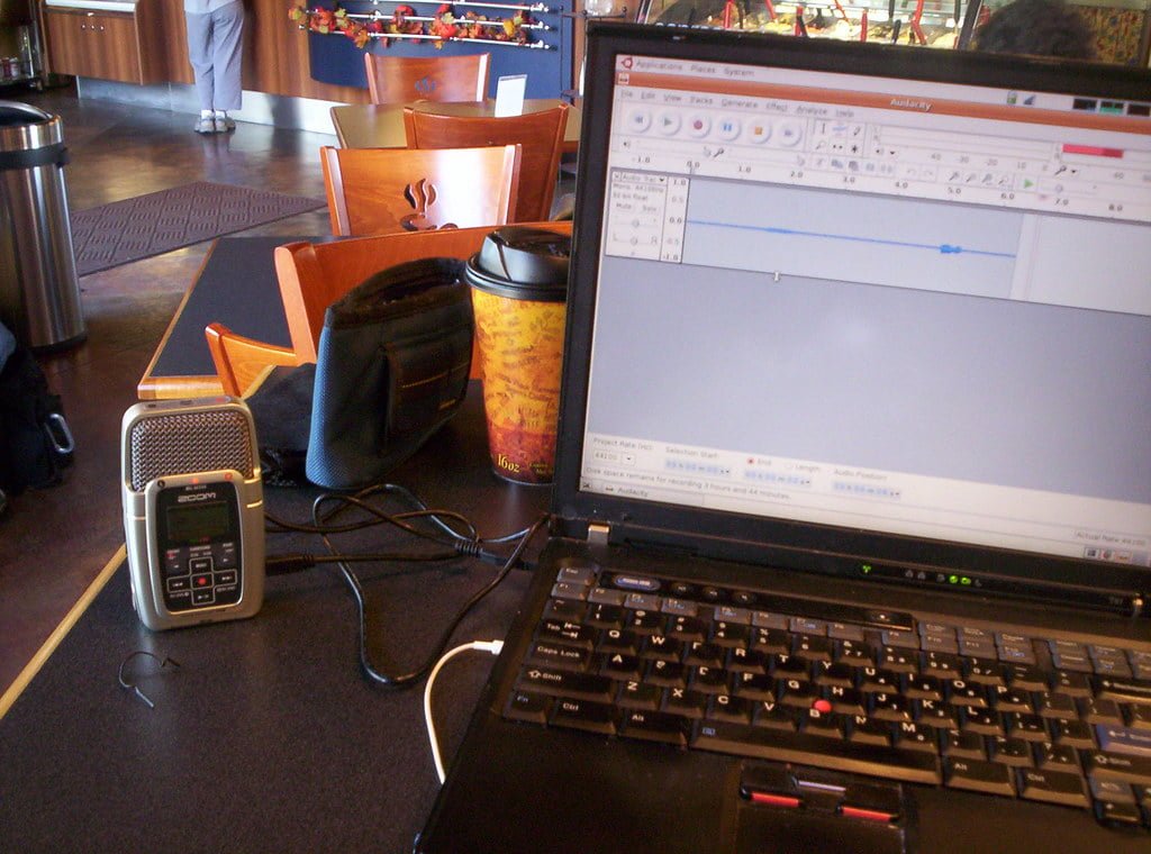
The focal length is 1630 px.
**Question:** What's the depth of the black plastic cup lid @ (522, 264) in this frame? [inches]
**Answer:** I'd say 35.3 inches.

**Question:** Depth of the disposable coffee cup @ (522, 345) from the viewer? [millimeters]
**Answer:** It's roughly 916 millimeters from the lens.

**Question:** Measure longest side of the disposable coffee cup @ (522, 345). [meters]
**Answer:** It measures roughly 0.143 meters.

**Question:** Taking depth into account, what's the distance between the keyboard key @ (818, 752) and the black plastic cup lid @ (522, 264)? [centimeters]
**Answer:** ~32.8 centimeters

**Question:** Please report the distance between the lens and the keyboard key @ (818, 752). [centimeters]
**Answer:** The keyboard key @ (818, 752) sits about 70.3 centimeters away.

